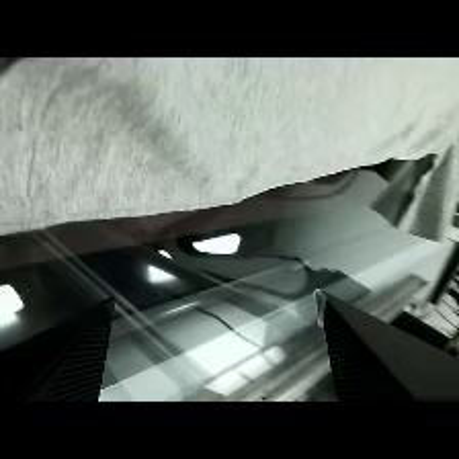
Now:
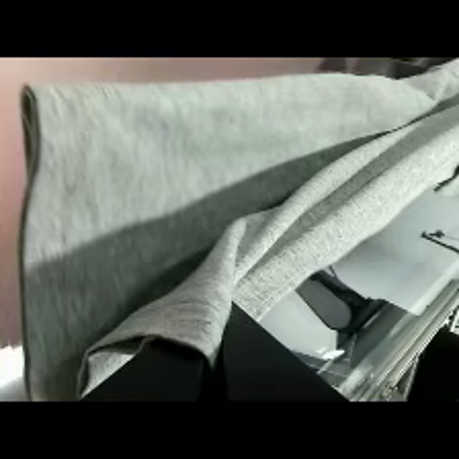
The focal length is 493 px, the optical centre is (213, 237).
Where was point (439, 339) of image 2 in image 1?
[399, 320]
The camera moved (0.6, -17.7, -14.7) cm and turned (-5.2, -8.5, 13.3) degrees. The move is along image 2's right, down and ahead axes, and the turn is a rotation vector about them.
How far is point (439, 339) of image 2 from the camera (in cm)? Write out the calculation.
Match in image 1: (399, 320)
Lens distortion: small
Corrected for the turn = (399, 320) rotated by (5.2, 8.5, -13.3) degrees = (496, 223)
Shift in y = 223 - 339 = -116 px
Pixels from centre = 223 - 237 = -14 px
Depth = (focal length × move down - pixels from centre × move ahead) / shift = (493 × (-17.7) - (-14) × (-14.7)) / (-116) = (-8726.1 - 205.8) / (-116) = -8931.9 / (-116) = 77.0 cm
